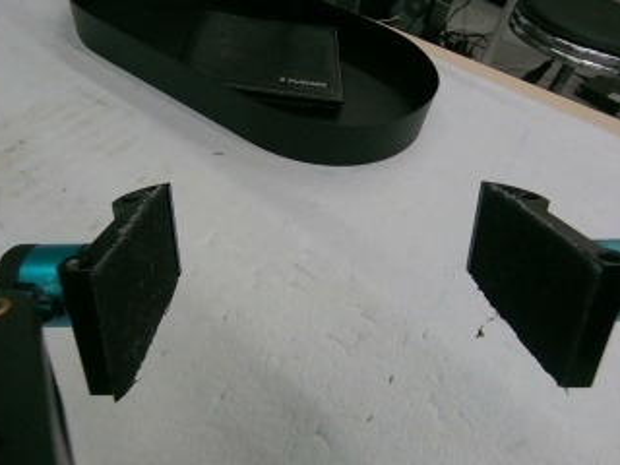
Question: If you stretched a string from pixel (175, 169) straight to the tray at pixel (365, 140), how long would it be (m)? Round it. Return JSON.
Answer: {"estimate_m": 0.11}

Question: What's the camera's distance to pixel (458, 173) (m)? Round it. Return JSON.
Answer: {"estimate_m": 0.27}

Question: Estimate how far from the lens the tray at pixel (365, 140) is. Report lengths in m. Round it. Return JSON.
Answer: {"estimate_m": 0.24}

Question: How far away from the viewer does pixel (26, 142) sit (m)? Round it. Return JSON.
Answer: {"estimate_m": 0.23}

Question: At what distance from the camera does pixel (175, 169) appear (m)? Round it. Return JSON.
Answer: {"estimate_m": 0.23}

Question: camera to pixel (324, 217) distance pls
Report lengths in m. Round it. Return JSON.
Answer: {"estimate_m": 0.23}

